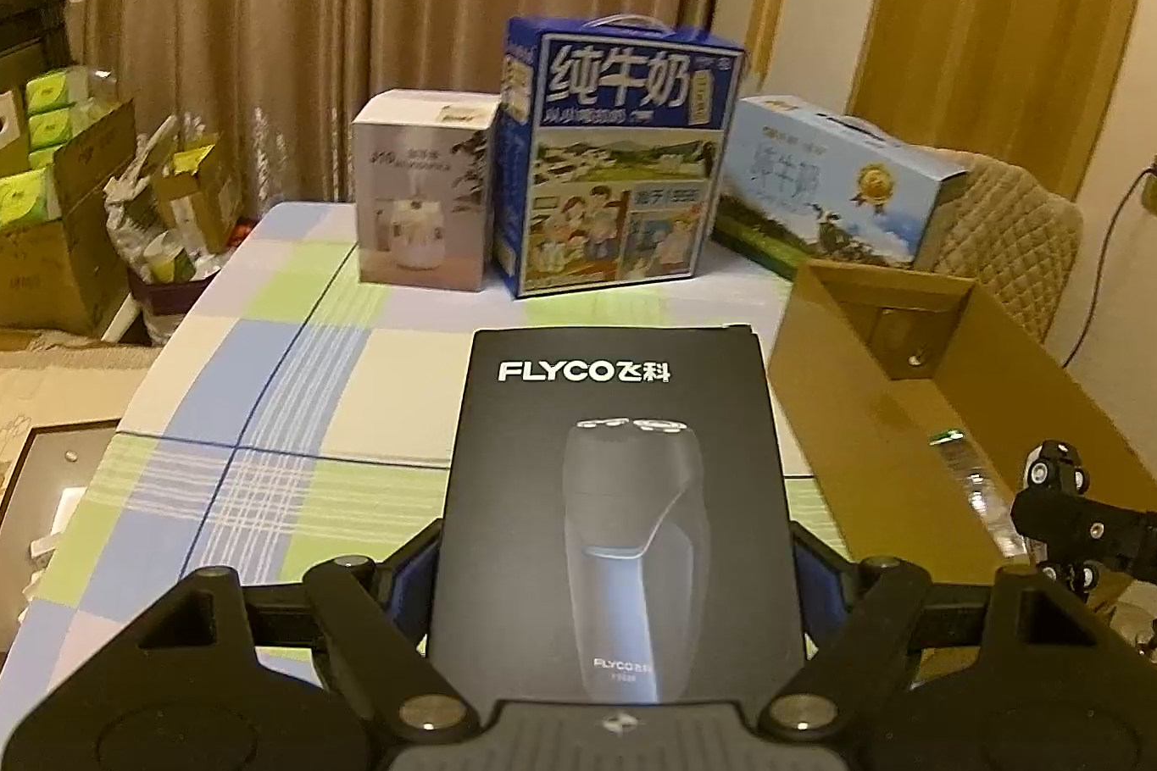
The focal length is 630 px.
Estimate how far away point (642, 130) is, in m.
0.585
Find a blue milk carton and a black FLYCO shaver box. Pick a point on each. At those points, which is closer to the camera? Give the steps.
Blue milk carton: at (614, 118), depth: about 56.4 cm
Black FLYCO shaver box: at (614, 561), depth: about 12.5 cm
Compare the depths: 12.5 < 56.4
Answer: black FLYCO shaver box
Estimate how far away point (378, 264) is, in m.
0.616
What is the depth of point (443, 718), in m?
0.059
